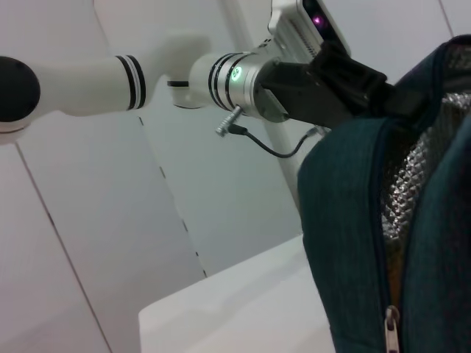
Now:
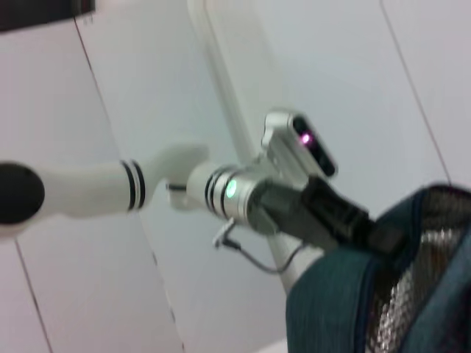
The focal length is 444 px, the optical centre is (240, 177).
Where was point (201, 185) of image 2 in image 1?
[204, 77]
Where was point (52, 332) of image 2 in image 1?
[70, 245]
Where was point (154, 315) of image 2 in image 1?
[167, 226]
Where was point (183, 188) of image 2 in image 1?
[185, 84]
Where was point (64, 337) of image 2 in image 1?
[81, 249]
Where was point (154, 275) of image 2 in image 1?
[164, 188]
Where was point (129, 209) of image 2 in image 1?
[129, 108]
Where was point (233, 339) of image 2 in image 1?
[244, 246]
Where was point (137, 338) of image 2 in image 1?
[152, 248]
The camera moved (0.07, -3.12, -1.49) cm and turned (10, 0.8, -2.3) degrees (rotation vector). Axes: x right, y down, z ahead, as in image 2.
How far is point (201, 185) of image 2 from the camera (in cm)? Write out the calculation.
In image 1: (204, 77)
Lens distortion: small
Corrected for the turn = (204, 77) rotated by (-10, -0.8, 2.3) degrees = (201, 155)
Disparity in y = 155 - 185 = -30 px
Pixels from centre = 155 - 177 = -22 px
Depth = (focal length × move down - pixels from centre × move ahead) / disparity = (444 × (-3.12) - (-22) × (-1.49)) / (-30) = (-1385.28 - 32.78) / (-30) = -1418.06 / (-30) = 47.3 cm
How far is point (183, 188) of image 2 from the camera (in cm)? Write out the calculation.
In image 1: (185, 84)
Lens distortion: small
Corrected for the turn = (185, 84) rotated by (-10, -0.8, 2.3) degrees = (182, 161)
Disparity in y = 161 - 188 = -27 px
Pixels from centre = 161 - 177 = -16 px
Depth = (focal length × move down - pixels from centre × move ahead) / disparity = (444 × (-3.12) - (-16) × (-1.49)) / (-27) = (-1385.28 - 23.84) / (-27) = -1409.12 / (-27) = 52.2 cm
